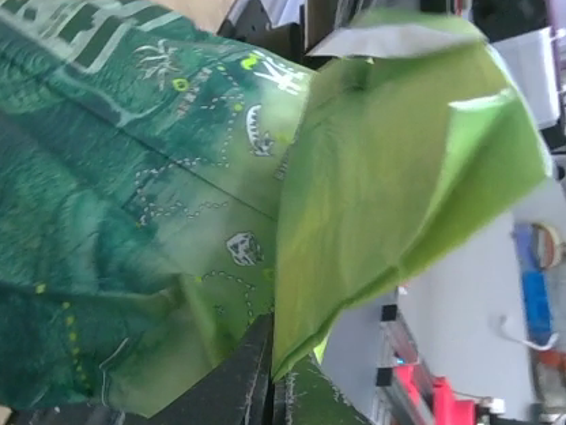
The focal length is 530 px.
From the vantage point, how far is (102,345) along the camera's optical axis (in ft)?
0.550

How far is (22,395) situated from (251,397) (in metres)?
0.118

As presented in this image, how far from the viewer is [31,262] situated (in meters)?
0.146

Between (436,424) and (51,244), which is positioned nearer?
(51,244)

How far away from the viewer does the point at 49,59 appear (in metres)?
0.200

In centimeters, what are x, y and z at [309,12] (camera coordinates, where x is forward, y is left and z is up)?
(46.8, -2.3, 17.3)

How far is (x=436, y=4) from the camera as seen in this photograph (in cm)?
29.5

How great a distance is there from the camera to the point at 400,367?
870 millimetres

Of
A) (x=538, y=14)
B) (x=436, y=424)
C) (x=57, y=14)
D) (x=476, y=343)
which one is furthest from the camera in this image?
(x=476, y=343)

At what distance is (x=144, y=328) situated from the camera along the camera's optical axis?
0.165m

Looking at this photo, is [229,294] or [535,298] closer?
[229,294]

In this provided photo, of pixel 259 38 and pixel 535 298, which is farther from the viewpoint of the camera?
pixel 535 298

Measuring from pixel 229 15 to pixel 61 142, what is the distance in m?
0.419

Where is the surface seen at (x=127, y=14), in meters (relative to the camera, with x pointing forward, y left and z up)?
(0.234, 0.067, 0.085)

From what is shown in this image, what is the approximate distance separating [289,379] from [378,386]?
2.338 feet

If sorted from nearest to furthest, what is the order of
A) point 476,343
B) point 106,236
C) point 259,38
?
1. point 106,236
2. point 259,38
3. point 476,343

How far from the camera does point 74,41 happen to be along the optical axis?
0.691 feet

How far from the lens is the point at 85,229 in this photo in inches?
5.65

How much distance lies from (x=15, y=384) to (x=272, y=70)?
0.151 m

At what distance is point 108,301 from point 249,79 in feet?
0.341

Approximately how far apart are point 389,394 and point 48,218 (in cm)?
71.2

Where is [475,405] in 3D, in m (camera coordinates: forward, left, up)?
(1.030, -0.388, -0.388)

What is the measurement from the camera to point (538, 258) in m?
3.012
